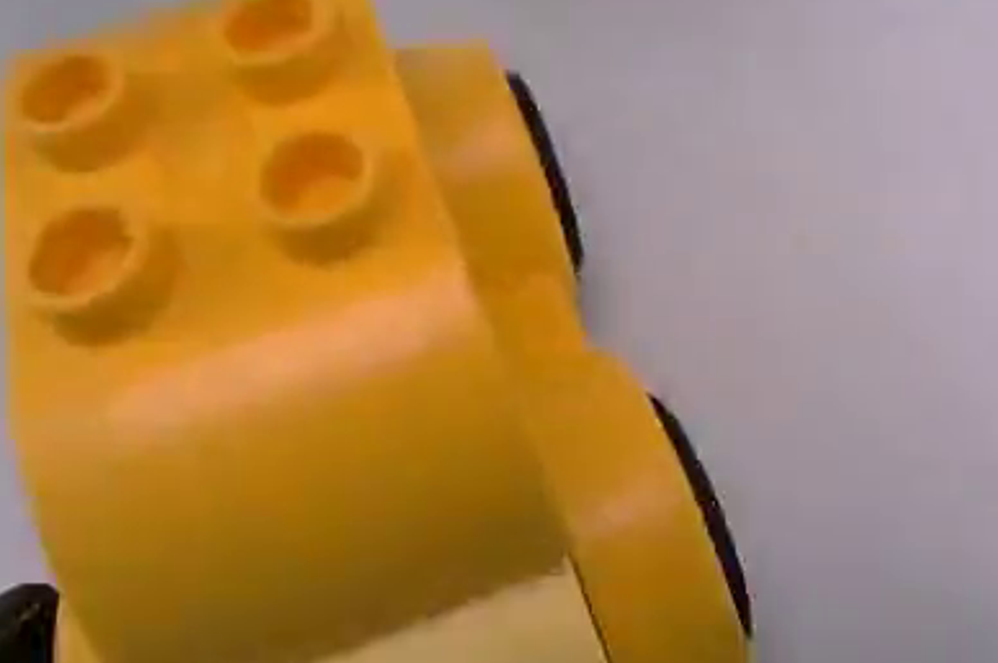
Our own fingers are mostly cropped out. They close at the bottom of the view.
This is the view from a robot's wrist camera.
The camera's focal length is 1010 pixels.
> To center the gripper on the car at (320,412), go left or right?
left
